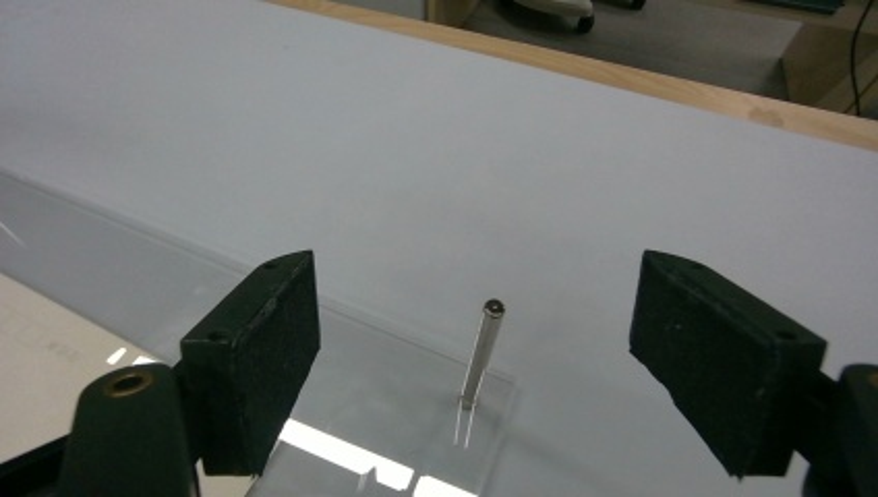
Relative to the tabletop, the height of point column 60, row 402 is 0.0cm.
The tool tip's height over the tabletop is 8.1cm.
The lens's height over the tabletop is 17.2cm.
